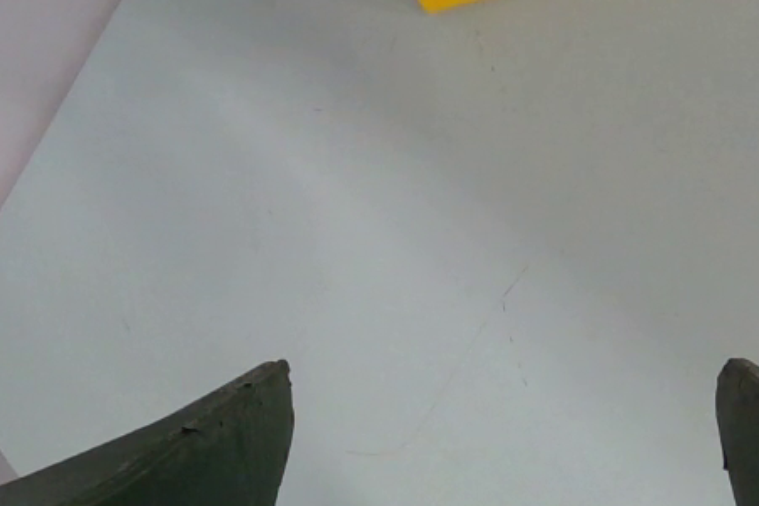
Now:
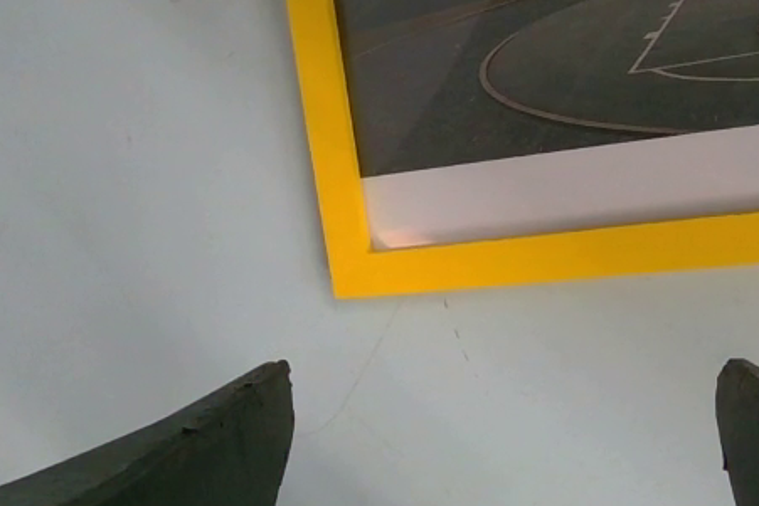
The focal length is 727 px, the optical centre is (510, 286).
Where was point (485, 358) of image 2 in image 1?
[540, 384]
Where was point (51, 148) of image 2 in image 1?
[206, 221]
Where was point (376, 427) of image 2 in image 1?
[445, 446]
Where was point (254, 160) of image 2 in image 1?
[365, 227]
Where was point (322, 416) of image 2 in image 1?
[401, 437]
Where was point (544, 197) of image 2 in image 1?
[590, 251]
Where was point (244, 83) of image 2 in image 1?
[362, 169]
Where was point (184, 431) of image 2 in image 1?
on the gripper
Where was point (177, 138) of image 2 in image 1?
[306, 212]
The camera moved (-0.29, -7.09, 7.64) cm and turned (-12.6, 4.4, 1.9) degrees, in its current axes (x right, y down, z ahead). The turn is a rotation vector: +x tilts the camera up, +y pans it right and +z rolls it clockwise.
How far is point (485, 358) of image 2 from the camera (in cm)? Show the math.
In image 1: (540, 384)
Lens distortion: small
Without the rotation = (540, 384) rotated by (12.6, -4.4, -1.9) degrees = (484, 223)
Parallax in y = 223 − 358 = -135 px
Pixels from centre = 223 − 286 = -63 px
Depth = (focal length × move down − pixels from centre × move ahead) ÷ parallax = (727 × (-7.09) − (-63) × 7.64) ÷ (-135) = (-5154.43 − (-481.32)) ÷ (-135) = -4673.11 ÷ (-135) = 34.6 cm
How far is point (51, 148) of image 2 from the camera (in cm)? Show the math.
In image 1: (206, 221)
Lens distortion: small
Without the rotation = (206, 221) rotated by (12.6, -4.4, -1.9) degrees = (117, 60)
Parallax in y = 60 − 148 = -88 px
Pixels from centre = 60 − 286 = -226 px
Depth = (focal length × move down − pixels from centre × move ahead) ÷ parallax = (727 × (-7.09) − (-226) × 7.64) ÷ (-88) = (-5154.43 − (-1726.64)) ÷ (-88) = -3427.79 ÷ (-88) = 39.0 cm
